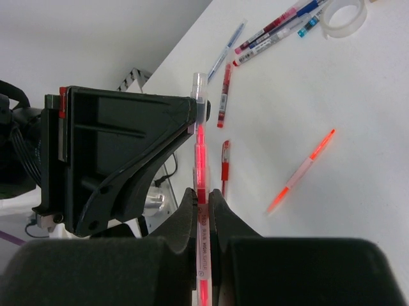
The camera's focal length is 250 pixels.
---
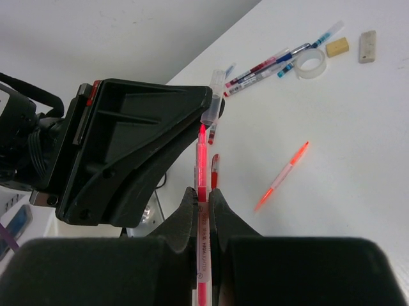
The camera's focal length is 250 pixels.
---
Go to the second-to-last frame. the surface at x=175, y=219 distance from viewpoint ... 9.5 centimetres
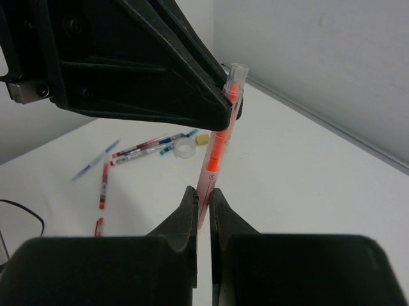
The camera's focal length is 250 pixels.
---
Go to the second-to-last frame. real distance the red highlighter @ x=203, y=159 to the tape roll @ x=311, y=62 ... 39.3 centimetres
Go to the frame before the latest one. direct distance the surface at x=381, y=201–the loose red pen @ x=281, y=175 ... 13.3 centimetres
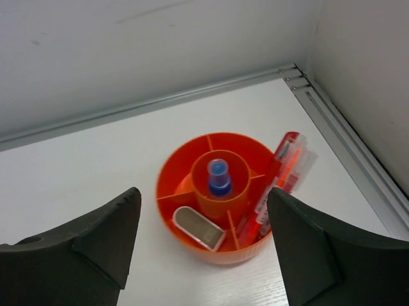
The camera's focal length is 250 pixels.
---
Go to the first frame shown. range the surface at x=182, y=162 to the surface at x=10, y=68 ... 46.2 centimetres
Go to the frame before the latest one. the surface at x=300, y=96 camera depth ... 73.4 centimetres
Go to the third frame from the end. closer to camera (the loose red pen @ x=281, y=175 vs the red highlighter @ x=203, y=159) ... The red highlighter
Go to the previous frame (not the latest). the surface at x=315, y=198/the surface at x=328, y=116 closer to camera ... The surface at x=315, y=198
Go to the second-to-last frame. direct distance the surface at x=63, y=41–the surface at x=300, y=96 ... 72.1 centimetres
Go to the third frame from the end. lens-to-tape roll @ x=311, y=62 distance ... 44.7 centimetres
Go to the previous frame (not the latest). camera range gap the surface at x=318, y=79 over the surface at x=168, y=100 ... 54.8 centimetres
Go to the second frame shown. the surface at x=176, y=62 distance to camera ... 72.3 centimetres
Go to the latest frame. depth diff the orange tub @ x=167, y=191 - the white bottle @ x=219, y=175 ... 9.2 centimetres
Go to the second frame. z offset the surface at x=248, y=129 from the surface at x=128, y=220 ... 27.5 centimetres
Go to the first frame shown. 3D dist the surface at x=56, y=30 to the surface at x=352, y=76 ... 58.1 centimetres
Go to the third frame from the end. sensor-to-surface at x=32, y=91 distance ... 21.1 centimetres
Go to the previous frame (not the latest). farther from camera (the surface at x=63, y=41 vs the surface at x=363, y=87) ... The surface at x=363, y=87
